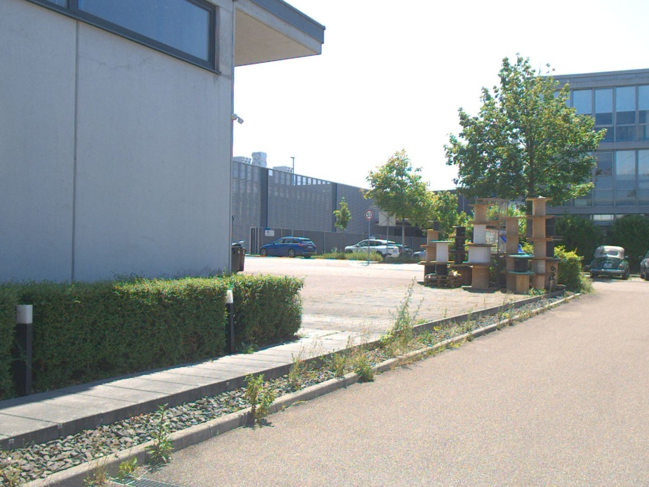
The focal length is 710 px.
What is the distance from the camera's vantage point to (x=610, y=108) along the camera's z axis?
42600mm

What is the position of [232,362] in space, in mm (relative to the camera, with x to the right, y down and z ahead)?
(-1044, 1279, 8013)

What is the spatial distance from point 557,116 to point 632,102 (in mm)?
9806

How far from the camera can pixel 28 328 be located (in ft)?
19.8

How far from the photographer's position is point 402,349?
9.58 m

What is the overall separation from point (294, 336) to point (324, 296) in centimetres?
820

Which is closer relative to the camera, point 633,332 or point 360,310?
point 633,332

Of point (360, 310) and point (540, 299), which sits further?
point (540, 299)

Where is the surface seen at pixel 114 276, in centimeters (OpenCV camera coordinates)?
(-251, 37, 846)

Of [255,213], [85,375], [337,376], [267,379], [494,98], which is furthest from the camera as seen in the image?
[255,213]

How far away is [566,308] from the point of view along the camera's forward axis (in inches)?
707

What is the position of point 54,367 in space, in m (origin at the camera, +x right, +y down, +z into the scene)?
(-2.41, 1.06, 6.31)

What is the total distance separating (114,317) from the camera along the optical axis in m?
6.79

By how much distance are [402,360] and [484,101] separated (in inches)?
1183

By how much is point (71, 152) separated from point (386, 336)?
189 inches

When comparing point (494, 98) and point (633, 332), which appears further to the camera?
point (494, 98)

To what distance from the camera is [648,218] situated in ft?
129

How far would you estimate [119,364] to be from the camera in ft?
22.6

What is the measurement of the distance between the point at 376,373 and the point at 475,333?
423 cm

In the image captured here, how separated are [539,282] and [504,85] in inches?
640

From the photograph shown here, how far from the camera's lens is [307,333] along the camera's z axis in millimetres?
10179

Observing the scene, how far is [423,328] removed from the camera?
37.1 ft

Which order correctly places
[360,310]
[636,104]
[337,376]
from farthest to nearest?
[636,104] > [360,310] > [337,376]
